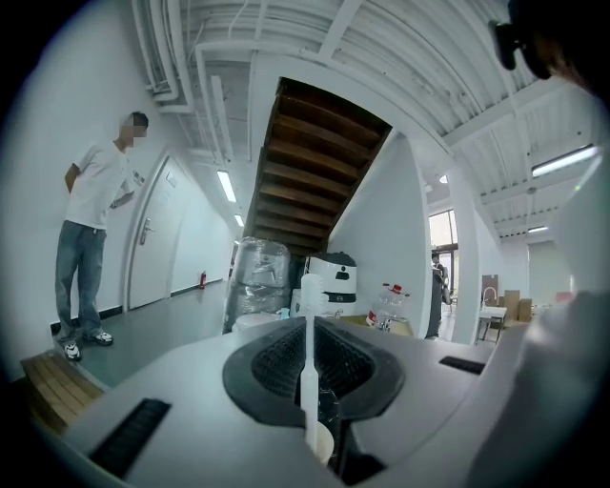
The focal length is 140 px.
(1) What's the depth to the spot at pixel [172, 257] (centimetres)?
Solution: 189.2
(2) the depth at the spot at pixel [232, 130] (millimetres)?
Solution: 1551
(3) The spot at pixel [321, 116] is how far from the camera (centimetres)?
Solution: 120.7
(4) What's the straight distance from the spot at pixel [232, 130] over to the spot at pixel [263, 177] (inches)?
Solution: 35.6
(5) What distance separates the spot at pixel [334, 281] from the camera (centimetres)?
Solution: 138.6
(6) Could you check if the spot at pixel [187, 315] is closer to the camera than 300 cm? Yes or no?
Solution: Yes.
